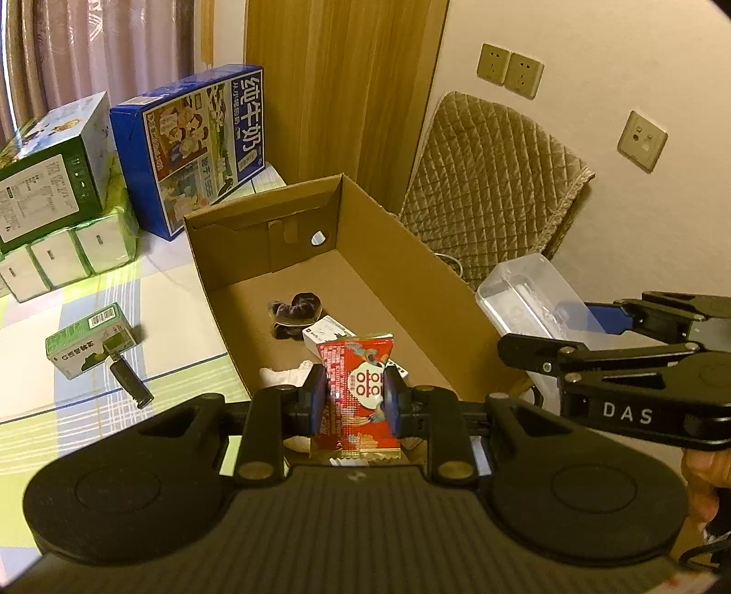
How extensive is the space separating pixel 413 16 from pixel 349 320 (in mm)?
742

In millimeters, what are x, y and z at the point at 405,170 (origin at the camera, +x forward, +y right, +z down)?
(999, 149, -368)

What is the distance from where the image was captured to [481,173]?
0.718 metres

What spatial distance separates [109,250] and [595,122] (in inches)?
34.97

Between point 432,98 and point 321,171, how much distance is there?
1.241ft

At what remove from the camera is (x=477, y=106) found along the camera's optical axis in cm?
67.0

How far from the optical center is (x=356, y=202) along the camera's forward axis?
427 mm

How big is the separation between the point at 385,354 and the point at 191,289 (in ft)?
1.219

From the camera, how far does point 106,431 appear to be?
0.286m

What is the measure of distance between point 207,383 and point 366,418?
0.275 meters

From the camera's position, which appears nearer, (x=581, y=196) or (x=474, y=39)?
(x=581, y=196)

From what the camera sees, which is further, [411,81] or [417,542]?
[411,81]

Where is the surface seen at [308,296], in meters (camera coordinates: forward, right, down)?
(0.407, -0.058, 0.008)

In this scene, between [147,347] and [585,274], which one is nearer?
[147,347]

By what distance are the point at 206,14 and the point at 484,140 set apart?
33.15 inches

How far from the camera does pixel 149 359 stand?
359 millimetres

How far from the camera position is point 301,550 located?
4.0 cm

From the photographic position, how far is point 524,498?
0.048 m

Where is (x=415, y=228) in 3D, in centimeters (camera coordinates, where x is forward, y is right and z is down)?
(94.3, 16.6, -17.3)

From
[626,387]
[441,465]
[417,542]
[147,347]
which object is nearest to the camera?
[417,542]

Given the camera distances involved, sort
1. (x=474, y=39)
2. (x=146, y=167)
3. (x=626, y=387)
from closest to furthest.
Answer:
1. (x=626, y=387)
2. (x=146, y=167)
3. (x=474, y=39)

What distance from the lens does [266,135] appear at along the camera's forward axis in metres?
0.680

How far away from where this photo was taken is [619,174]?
48.6cm
